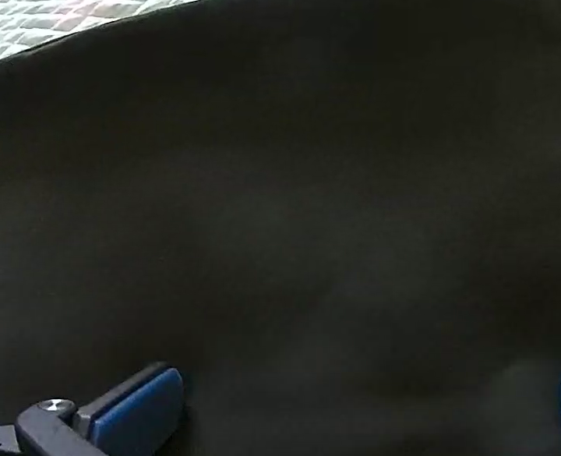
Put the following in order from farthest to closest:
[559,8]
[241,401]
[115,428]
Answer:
[559,8] → [241,401] → [115,428]

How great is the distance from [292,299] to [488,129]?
3.34 inches

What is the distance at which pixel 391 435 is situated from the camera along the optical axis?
4.84 inches

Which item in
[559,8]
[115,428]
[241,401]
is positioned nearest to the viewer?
[115,428]

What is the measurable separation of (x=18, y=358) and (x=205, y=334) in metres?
0.06

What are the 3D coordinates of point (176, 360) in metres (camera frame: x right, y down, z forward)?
(-0.027, 0.033, 0.144)

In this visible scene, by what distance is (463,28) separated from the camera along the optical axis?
199 mm

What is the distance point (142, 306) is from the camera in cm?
15.4

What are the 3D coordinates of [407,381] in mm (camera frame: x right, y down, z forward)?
(29, 36, 131)

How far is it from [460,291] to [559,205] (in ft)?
0.14

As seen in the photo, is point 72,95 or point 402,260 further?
point 72,95

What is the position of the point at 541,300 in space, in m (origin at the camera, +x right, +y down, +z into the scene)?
(0.067, 0.019, 0.139)

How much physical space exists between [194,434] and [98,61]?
5.79 inches

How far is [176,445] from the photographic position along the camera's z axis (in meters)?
0.13

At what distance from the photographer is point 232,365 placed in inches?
5.52

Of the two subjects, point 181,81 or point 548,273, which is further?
point 181,81

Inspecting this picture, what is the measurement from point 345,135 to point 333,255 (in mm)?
45

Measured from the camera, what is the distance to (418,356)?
134mm

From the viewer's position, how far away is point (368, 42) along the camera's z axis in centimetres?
20.0

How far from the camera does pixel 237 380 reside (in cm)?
13.7

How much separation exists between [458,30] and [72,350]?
168 millimetres

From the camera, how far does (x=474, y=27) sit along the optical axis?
19.9cm

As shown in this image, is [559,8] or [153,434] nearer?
[153,434]
